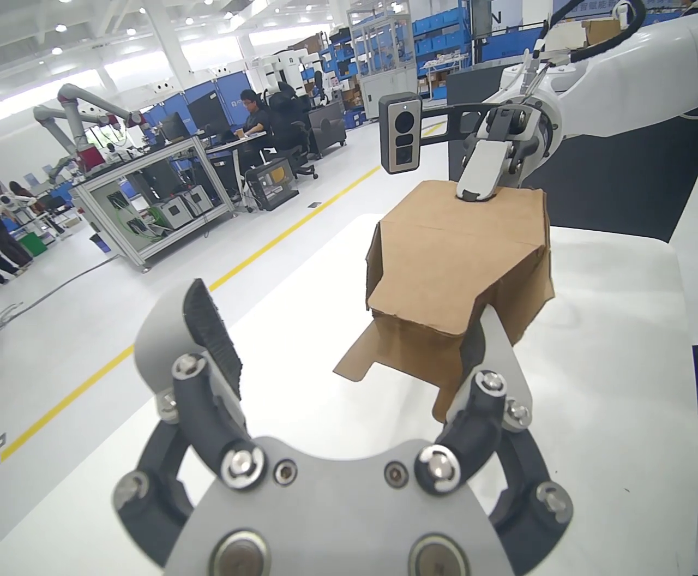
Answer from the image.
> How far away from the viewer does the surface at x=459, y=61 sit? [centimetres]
498.7 cm or so.
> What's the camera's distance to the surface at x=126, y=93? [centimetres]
Maybe 437.3 cm.
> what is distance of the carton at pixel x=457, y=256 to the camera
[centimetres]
Approximately 12.2 cm.
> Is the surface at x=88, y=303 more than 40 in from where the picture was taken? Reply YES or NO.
YES
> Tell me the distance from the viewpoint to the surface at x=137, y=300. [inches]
82.0 in or so.
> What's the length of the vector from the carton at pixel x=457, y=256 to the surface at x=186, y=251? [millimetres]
Estimated: 2996 mm.
